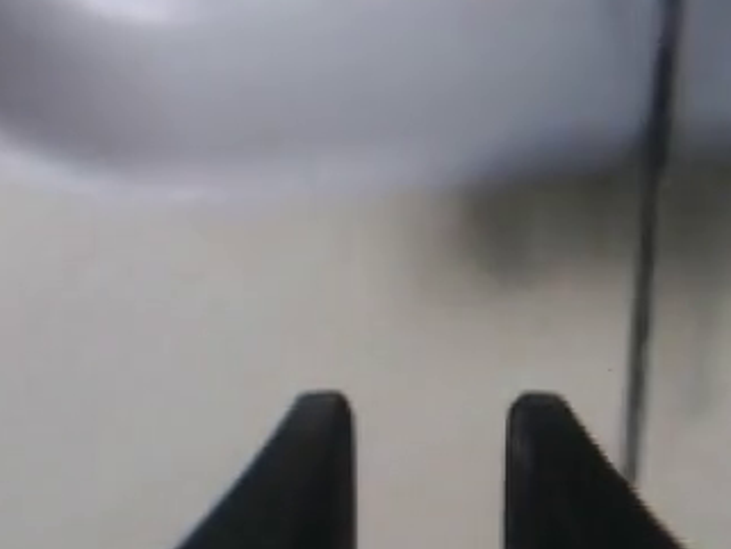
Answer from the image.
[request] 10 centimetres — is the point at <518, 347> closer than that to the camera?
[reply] No.
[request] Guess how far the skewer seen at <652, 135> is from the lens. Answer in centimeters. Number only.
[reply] 12.8
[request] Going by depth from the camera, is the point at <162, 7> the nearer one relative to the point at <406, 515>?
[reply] Yes.
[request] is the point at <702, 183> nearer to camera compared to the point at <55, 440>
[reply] Yes.
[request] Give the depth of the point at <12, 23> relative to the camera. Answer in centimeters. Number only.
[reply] 11.2
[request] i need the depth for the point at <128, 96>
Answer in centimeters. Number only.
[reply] 11.8
